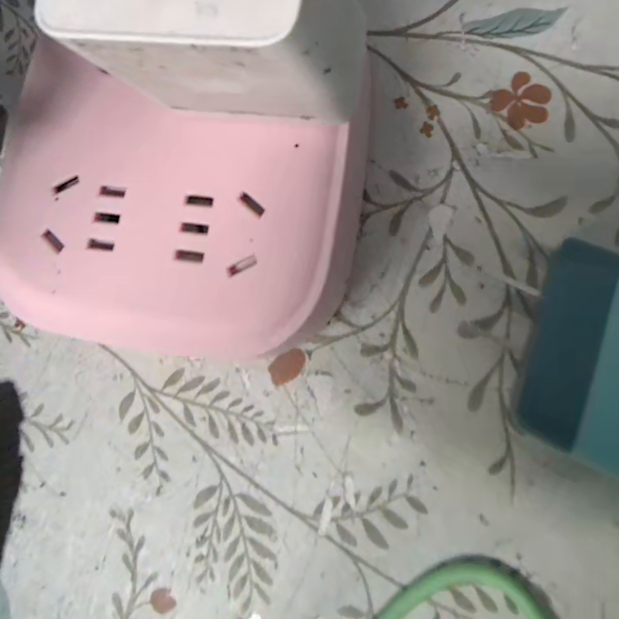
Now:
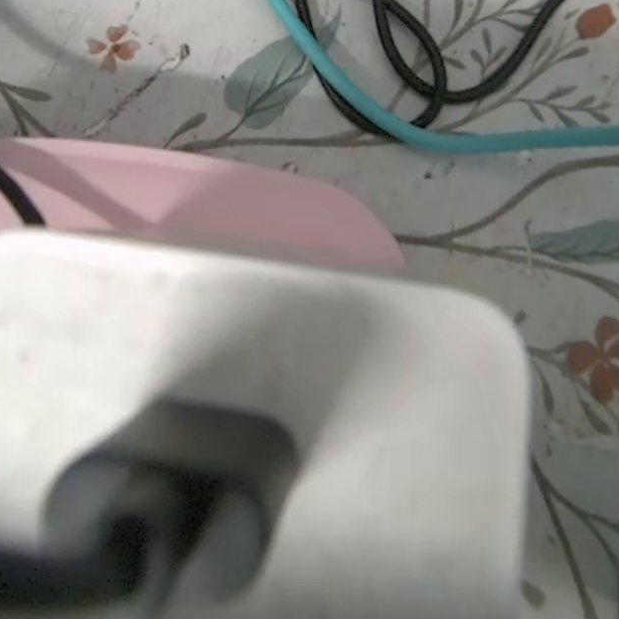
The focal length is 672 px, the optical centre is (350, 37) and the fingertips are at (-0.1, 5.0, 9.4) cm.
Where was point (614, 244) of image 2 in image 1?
[526, 24]
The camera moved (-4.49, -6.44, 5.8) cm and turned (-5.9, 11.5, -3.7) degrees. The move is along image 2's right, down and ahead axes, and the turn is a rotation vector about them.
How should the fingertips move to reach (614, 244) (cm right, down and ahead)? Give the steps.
Match in image 1: (526, 24)
Lens distortion: small
With the camera's turn undone = (526, 24) rotated by (5.9, -11.5, 3.7) degrees = (391, -37)
Shift in y = -37 - 244 = -281 px
Pixels from centre = -37 - 37 = -74 px
Depth = (focal length × move down - pixels from centre × move ahead) / shift = (672 × (-6.44) - (-74) × 5.8) / (-281) = (-4327.68 - (-429.2)) / (-281) = -3898.48 / (-281) = 13.9 cm
Right of the camera ≈ 5.5 cm
Down from the camera ≈ 4.0 cm
From the fingertips = (right, down, depth) - fingertips = (5.5, 4.0, 13.9) - (-0.1, 5.0, 9.4) = (5.6, -1.0, 4.5) cm
Between the fingers? no
